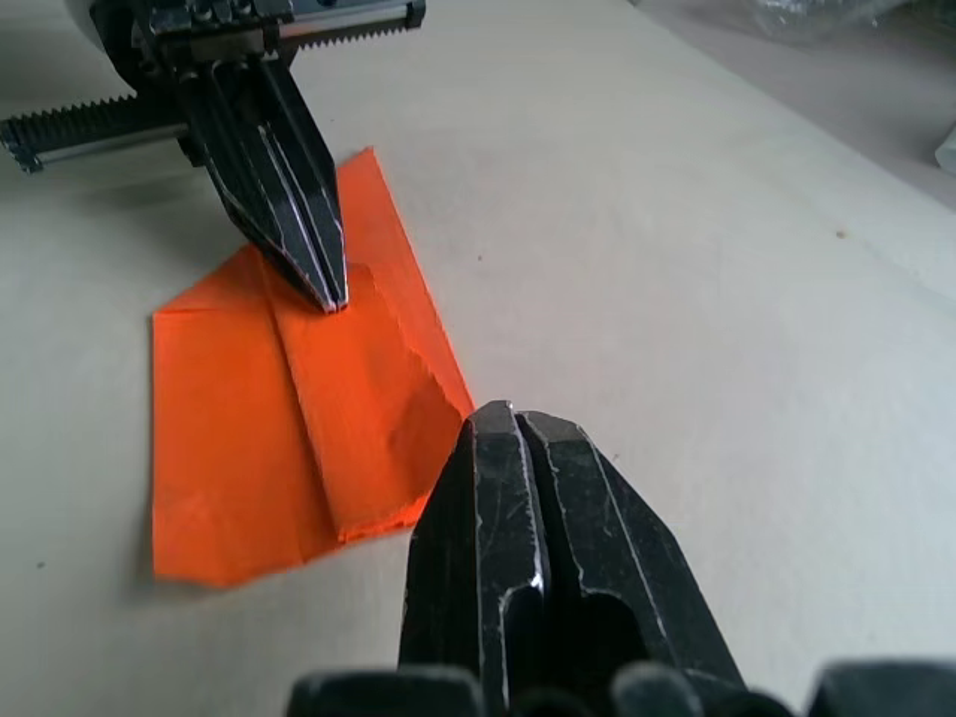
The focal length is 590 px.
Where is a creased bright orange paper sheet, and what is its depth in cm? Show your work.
Location: (306, 426)
Opposite edges: (155, 430), (438, 318)
Apparent span = √((438 − 155)² + (430 − 318)²) = 304 px
Real span ≈ 7.4 cm
Depth = focal length × real span ÷ apparent span = 590 × 7.4 ÷ 304 = 14.4 cm
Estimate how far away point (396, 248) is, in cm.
18.0
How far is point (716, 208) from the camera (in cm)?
20.5
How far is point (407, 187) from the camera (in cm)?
19.9
